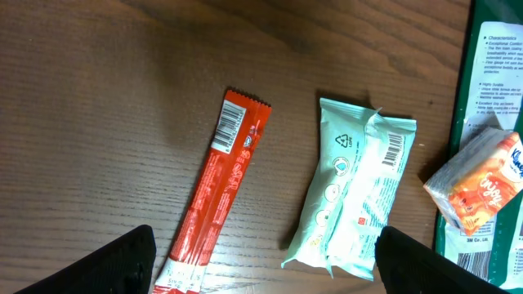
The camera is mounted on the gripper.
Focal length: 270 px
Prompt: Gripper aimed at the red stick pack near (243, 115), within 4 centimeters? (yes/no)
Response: yes

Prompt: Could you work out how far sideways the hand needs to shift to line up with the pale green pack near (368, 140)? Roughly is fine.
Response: right by 7 centimeters

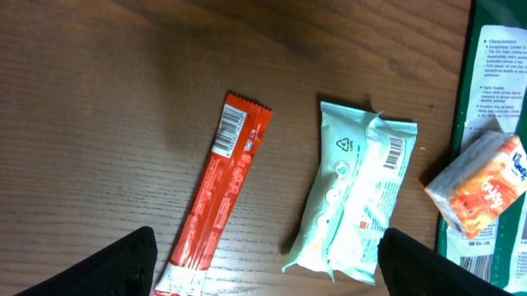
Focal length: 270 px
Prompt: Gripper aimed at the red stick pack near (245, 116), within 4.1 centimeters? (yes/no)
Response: yes

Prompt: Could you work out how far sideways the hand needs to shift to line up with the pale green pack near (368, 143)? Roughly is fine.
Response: right by 7 centimeters

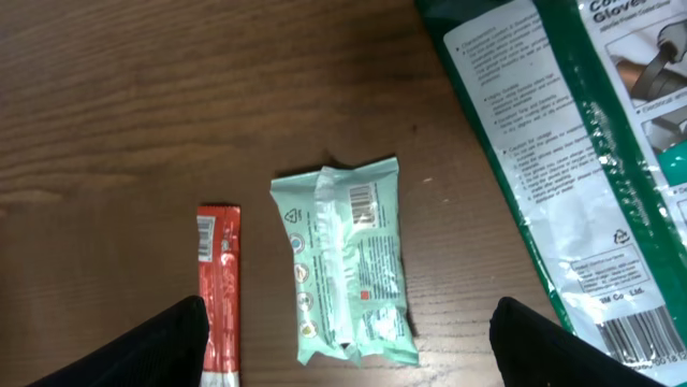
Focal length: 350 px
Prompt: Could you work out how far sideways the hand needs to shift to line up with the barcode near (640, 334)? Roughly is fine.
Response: right by 17 centimeters

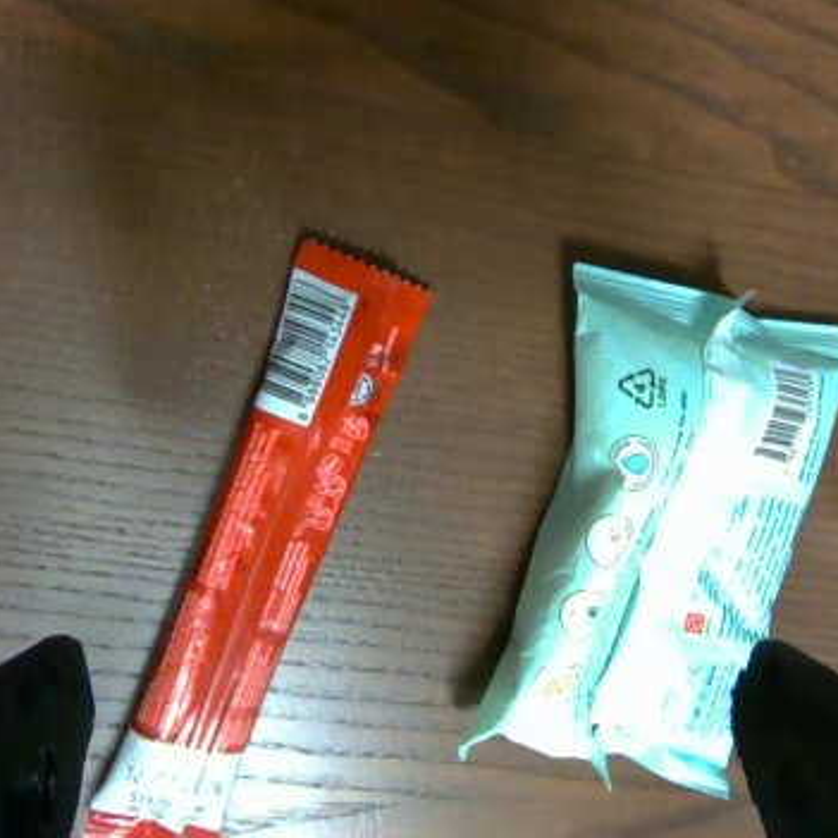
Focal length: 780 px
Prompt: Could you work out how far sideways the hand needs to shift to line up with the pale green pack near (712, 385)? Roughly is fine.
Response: right by 7 centimeters

